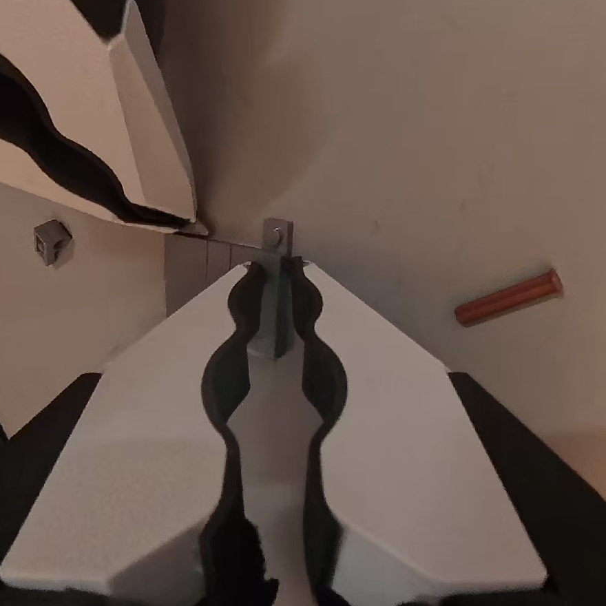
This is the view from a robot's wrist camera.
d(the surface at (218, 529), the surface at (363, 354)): 0.04 m
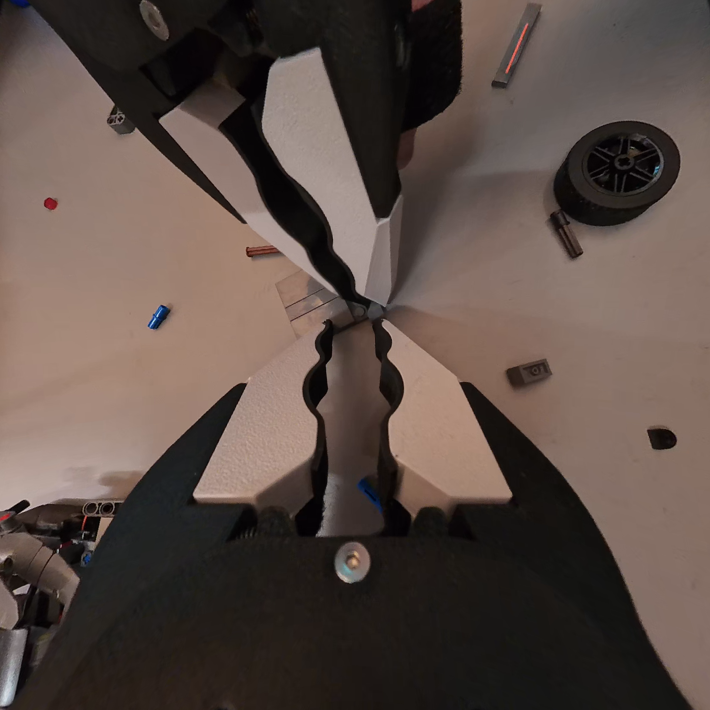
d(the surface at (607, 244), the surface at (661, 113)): 0.07 m
